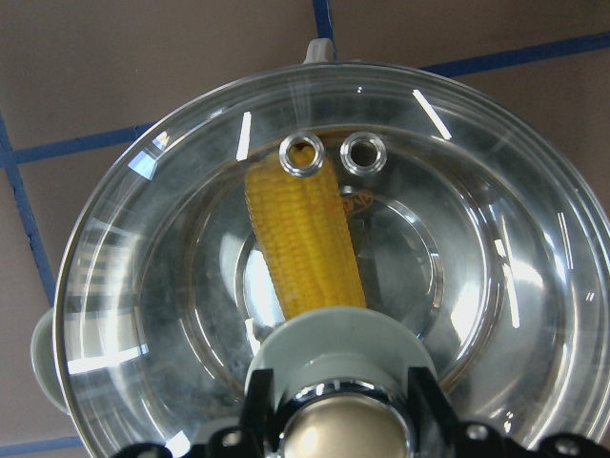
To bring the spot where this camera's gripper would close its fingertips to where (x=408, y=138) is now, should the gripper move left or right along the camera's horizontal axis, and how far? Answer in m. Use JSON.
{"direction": "right", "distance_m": 0.032}

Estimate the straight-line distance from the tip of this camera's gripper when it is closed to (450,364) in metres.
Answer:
0.148

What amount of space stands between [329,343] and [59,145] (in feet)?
0.864

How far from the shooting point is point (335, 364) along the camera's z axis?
0.146m

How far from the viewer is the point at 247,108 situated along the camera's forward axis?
0.176m

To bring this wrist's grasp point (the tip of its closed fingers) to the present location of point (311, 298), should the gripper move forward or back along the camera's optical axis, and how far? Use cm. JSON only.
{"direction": "forward", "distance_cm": 7.1}

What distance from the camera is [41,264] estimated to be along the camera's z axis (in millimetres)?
334

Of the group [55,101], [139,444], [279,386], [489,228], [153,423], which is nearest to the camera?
[139,444]

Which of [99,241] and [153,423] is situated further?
[153,423]

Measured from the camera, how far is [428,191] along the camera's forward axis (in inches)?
9.93

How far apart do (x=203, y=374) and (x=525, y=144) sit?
0.202 metres

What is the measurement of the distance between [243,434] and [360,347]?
2.15 inches

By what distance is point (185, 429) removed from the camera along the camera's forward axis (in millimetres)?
223

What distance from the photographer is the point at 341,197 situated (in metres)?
0.261

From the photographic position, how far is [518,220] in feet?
0.666

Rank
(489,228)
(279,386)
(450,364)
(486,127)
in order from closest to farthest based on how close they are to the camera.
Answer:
(279,386) < (486,127) < (489,228) < (450,364)

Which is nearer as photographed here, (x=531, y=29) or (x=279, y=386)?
(x=279, y=386)

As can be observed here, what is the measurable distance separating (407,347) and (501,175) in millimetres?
85

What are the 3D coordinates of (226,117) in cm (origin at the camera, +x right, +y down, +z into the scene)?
(-3.4, -4.3, 17.7)

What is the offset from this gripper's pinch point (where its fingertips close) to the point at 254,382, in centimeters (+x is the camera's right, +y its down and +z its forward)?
(-2.9, -0.9, -1.6)

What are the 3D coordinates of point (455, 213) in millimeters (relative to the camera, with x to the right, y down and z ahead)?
(84, -7, 255)

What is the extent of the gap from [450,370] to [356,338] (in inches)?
6.16

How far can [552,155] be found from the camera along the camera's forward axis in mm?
170

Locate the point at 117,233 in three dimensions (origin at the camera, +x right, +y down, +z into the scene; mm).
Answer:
(-81, 3, 184)

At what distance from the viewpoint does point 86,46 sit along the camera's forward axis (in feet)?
0.972

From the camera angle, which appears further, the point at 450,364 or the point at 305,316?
the point at 450,364

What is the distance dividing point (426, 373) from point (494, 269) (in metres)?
0.137
